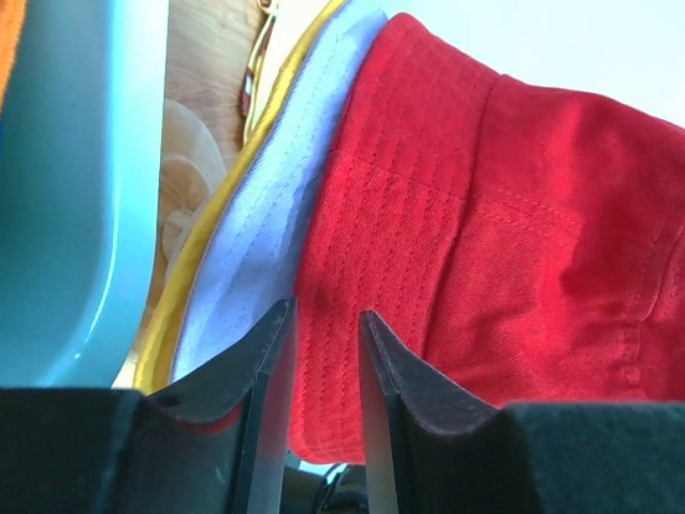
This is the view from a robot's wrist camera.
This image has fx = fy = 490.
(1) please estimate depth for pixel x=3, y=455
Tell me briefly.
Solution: Maybe 3.1 cm.
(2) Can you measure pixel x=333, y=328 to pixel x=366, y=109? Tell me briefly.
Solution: Looks like 7.4 cm.
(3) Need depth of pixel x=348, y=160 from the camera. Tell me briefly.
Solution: Looks like 15.6 cm.
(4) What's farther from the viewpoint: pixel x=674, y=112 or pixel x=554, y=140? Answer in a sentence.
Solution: I think pixel x=674, y=112.
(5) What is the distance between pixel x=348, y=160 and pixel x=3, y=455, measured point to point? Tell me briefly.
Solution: About 13.5 cm, straight-line.
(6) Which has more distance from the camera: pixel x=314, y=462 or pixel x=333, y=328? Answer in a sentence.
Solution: My answer is pixel x=314, y=462.
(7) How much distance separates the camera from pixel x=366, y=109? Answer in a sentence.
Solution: That's 16.1 cm.
